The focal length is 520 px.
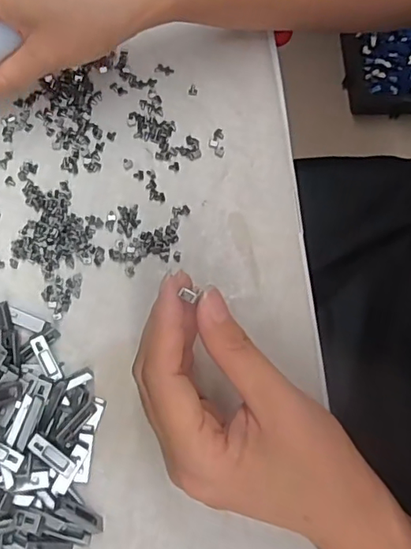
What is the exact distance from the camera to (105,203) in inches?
11.19

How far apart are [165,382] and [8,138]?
17.2 centimetres

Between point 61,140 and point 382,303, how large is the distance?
21.8 centimetres

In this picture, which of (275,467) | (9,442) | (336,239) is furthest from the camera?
(336,239)

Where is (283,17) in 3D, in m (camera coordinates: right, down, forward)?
(0.042, -0.140, 0.281)

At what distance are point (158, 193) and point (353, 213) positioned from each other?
174 millimetres

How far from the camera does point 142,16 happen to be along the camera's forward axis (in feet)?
0.784

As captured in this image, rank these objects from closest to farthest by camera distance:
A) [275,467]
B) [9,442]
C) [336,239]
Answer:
[275,467] → [9,442] → [336,239]

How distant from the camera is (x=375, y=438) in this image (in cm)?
32.4

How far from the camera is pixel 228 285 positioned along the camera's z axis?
287mm

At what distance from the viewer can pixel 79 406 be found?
259mm

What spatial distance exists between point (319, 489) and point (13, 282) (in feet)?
0.555

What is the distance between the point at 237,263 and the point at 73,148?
11.2cm

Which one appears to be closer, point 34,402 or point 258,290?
point 34,402

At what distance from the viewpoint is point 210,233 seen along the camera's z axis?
0.290 meters

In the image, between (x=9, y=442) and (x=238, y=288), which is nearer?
(x=9, y=442)

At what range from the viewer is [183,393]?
0.674 ft

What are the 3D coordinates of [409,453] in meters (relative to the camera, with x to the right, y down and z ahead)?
(0.102, 0.090, 0.313)

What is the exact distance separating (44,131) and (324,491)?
0.726 feet

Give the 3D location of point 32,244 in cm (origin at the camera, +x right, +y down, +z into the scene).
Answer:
(-9.5, -1.7, 27.4)

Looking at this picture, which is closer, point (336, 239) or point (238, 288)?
point (238, 288)

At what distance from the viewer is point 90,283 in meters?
0.277

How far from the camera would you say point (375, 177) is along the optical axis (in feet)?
1.365
